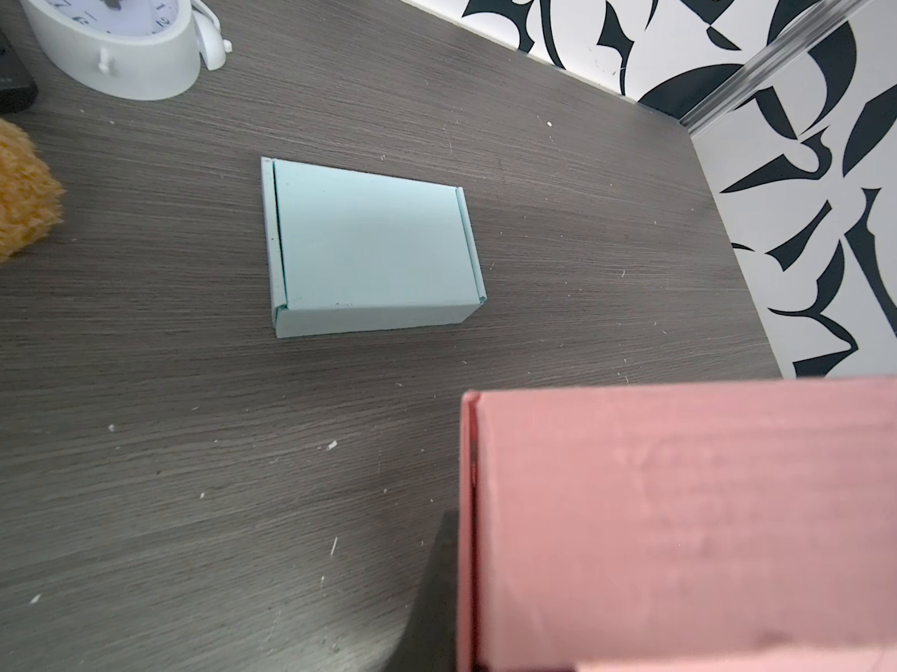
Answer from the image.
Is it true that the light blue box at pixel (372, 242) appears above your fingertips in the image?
yes
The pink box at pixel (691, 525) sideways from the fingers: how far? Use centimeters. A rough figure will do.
right: 3 cm
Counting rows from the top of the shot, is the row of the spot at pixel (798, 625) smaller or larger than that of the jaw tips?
larger
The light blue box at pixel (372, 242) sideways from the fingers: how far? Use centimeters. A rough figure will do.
left: 7 cm
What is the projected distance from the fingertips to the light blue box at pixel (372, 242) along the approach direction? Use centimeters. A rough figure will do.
20 cm
